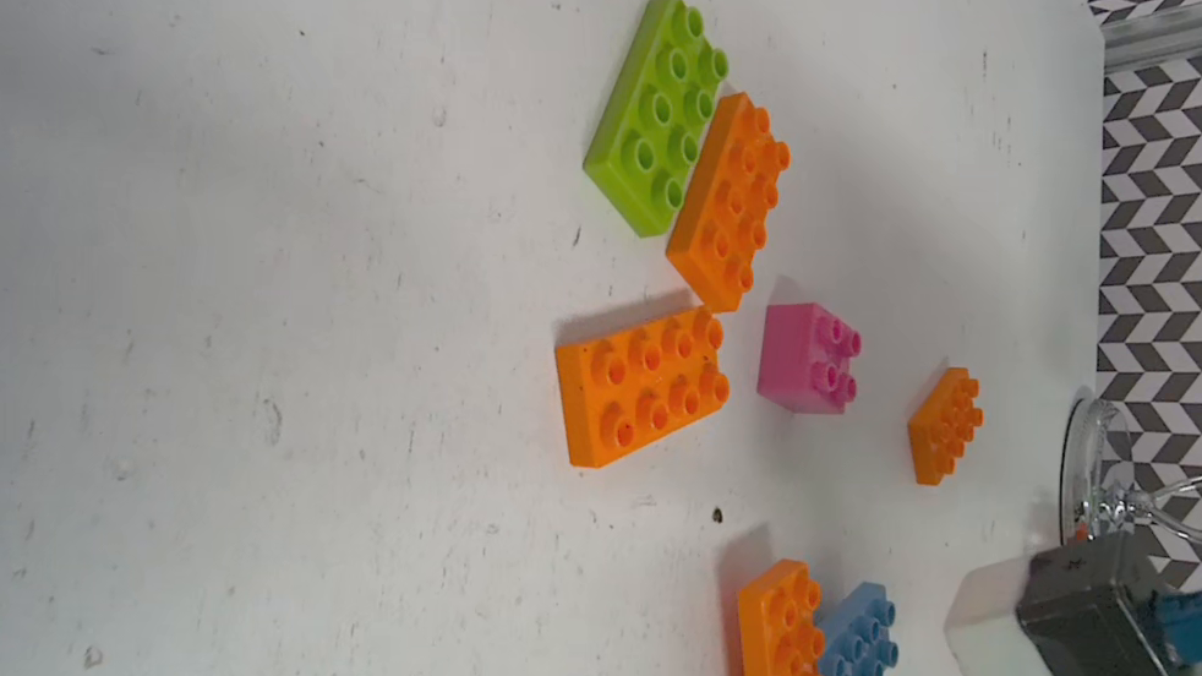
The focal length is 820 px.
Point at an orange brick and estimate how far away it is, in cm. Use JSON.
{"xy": [732, 196], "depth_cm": 26.7}
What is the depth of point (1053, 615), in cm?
20.4
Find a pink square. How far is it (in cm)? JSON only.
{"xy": [806, 339], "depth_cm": 29.1}
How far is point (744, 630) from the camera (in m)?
0.278
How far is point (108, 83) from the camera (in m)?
0.145
